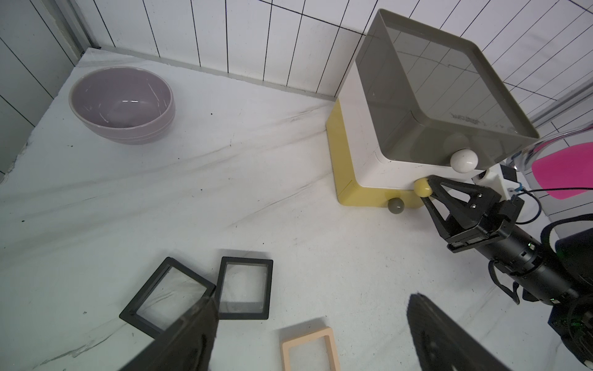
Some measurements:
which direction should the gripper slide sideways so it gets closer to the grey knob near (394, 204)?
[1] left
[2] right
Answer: 2
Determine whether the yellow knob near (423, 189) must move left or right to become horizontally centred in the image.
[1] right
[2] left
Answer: 2
